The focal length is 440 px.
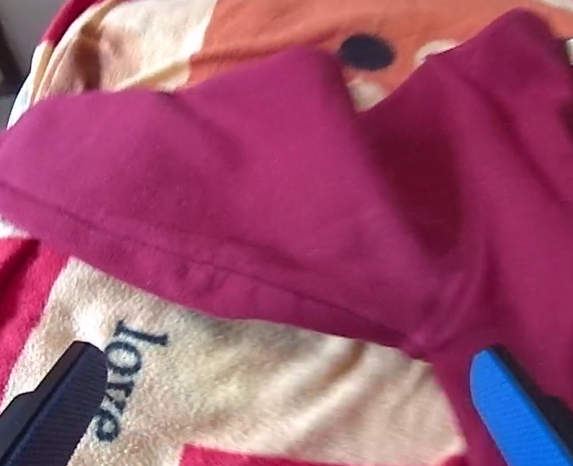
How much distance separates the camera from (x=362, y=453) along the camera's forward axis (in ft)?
0.498

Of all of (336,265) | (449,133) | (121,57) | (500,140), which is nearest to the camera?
(336,265)

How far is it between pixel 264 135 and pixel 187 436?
140mm

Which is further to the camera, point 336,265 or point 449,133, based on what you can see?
point 449,133

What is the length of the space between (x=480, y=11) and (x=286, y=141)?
193 mm

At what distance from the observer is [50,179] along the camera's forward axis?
8.65 inches

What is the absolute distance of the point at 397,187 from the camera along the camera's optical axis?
7.02 inches

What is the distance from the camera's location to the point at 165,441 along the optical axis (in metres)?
0.154

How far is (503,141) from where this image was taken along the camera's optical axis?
0.191 meters

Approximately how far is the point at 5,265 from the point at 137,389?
0.316ft

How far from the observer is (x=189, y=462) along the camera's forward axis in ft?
0.492

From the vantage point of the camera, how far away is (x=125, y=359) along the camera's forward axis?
0.560ft

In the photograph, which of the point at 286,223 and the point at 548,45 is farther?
the point at 548,45

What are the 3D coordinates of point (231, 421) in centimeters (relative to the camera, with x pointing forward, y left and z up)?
(16.0, 2.1, -7.3)

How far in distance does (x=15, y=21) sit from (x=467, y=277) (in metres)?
1.774

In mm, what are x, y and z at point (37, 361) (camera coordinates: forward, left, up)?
(163, 107, -56)

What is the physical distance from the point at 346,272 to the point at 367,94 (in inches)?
5.35

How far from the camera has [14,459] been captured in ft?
0.206

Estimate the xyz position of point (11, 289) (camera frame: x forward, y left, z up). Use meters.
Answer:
(0.186, 0.135, -0.029)

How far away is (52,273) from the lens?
189 millimetres

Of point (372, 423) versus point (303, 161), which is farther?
point (303, 161)

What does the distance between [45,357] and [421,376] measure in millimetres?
159

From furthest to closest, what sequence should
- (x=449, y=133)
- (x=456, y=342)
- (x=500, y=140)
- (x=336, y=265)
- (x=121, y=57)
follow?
(x=121, y=57)
(x=449, y=133)
(x=500, y=140)
(x=336, y=265)
(x=456, y=342)
